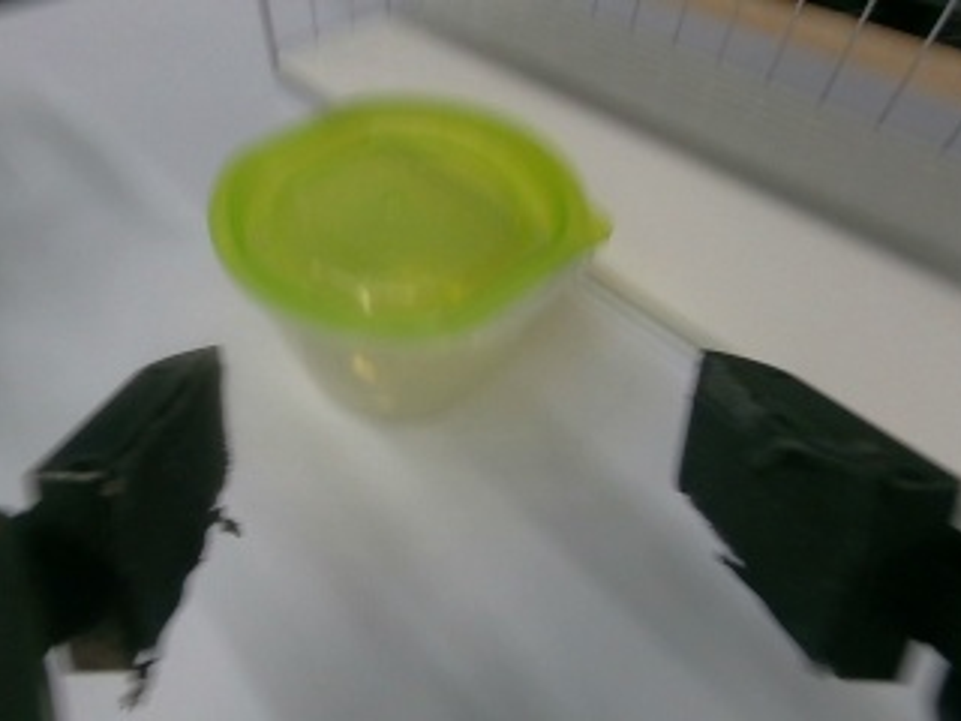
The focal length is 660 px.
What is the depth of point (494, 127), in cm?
20.6
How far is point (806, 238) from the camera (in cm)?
23.6
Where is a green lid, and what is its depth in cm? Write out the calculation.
Location: (400, 211)
Endpoints: (211, 217), (596, 217)
Apparent size = 596 - 211 = 385 px
Physical size ≈ 10.7 cm
Depth = focal length · physical size / apparent size = 660 · 10.7 / 385 = 18.3 cm
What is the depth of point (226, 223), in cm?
18.1
